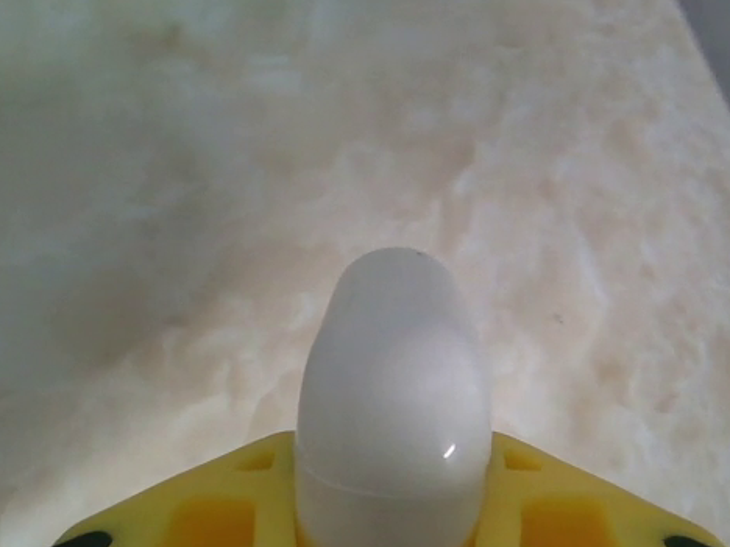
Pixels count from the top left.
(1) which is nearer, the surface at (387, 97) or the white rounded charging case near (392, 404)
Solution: The white rounded charging case near (392, 404)
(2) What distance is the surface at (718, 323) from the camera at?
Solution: Approx. 334 millimetres
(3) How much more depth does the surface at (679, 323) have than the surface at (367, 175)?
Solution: Approx. 101 millimetres
